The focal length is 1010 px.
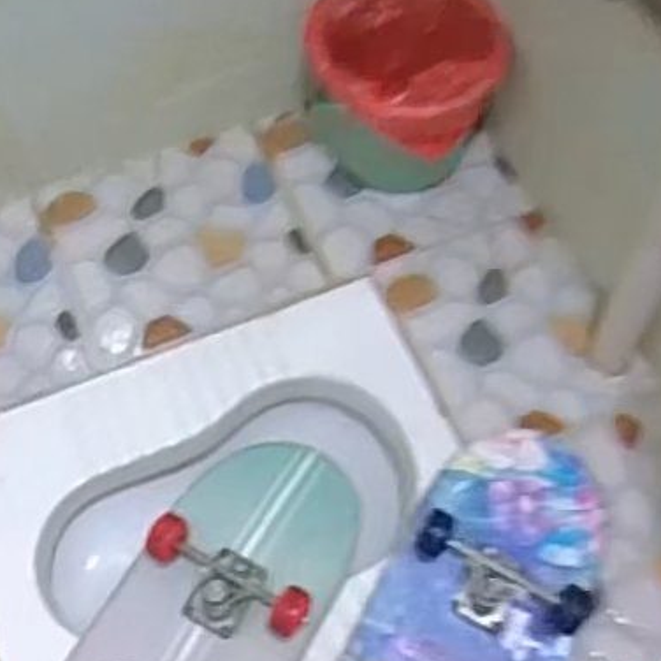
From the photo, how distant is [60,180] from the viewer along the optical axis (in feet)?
4.168

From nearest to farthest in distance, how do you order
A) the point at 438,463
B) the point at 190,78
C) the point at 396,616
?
the point at 396,616, the point at 438,463, the point at 190,78

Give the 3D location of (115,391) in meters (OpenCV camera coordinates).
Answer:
(-0.250, 0.070, 1.172)

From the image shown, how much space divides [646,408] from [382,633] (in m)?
0.405

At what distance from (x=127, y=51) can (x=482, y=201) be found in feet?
1.575

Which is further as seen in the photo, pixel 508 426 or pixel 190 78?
pixel 190 78

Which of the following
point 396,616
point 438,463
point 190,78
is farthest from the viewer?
point 190,78

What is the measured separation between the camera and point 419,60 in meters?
1.223

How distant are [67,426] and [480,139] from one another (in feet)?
2.095

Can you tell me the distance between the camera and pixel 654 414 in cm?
115.7

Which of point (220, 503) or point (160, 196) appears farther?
point (160, 196)

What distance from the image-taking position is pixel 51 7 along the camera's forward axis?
108.6cm

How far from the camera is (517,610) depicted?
101.2 centimetres

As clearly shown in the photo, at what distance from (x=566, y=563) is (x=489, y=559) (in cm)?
12.0

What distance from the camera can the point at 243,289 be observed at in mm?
1241

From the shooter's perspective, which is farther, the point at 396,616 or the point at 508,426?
the point at 508,426

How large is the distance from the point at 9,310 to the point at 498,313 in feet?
1.947

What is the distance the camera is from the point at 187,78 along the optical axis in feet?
4.147

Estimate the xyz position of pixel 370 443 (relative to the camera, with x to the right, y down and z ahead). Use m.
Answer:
(0.046, 0.131, 1.168)

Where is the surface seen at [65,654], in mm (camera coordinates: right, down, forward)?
(-265, 324, 1022)

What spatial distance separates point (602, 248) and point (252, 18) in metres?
0.516

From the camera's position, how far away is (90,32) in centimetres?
114.6

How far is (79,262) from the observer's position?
1.258 meters
